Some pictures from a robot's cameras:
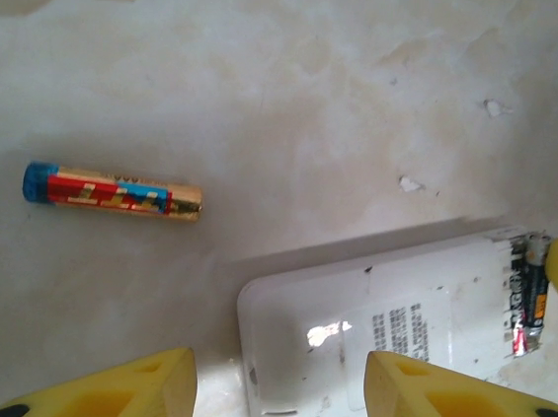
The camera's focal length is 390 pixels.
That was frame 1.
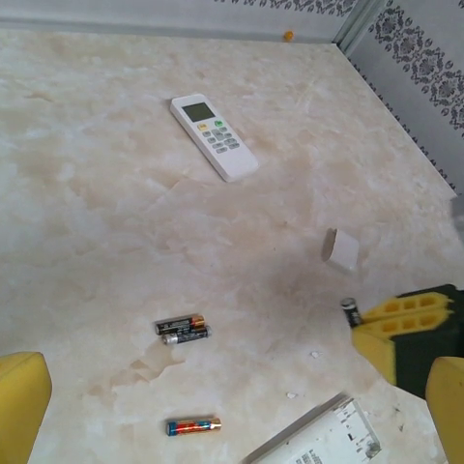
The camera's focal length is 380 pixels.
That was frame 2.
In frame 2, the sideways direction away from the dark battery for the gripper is left.
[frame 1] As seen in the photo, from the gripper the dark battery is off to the right.
